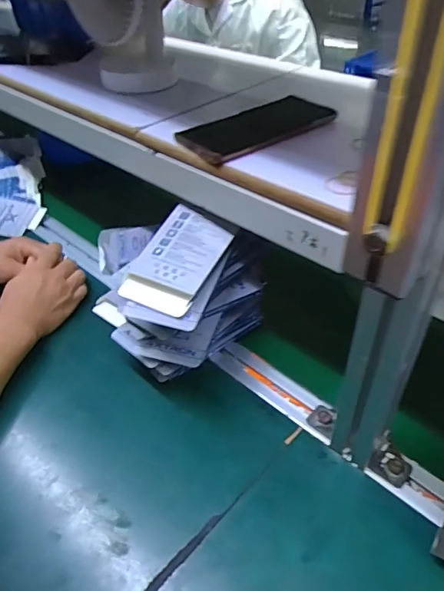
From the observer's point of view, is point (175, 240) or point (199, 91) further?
point (199, 91)

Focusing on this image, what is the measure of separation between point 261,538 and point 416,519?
0.451 feet

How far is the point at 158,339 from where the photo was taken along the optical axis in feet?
1.564

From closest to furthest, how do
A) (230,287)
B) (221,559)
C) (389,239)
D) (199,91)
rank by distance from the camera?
(389,239) < (221,559) < (230,287) < (199,91)

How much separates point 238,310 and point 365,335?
0.684 feet

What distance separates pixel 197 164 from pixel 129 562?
36.0 cm

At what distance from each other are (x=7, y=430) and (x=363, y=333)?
0.391 metres

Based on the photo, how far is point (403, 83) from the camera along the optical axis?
19.4 centimetres

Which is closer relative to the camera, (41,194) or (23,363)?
(23,363)

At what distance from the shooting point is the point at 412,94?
197 millimetres

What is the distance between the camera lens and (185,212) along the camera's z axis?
1.607 feet

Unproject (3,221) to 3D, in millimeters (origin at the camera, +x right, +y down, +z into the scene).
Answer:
(-356, -121, 748)

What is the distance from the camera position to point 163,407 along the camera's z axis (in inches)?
19.37

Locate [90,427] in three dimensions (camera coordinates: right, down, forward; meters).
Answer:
(-0.139, 0.140, 0.483)

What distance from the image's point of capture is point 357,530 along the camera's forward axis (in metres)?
0.405

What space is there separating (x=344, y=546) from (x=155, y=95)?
0.538 meters

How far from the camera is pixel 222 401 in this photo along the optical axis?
504 mm

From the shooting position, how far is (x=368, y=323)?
336 mm

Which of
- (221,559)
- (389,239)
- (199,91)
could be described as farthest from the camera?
(199,91)

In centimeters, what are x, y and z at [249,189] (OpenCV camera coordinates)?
(2.5, -9.6, 41.7)

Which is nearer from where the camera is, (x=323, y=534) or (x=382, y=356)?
(x=382, y=356)

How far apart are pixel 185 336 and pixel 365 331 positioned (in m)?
0.202

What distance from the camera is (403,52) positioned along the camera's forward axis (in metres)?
0.186
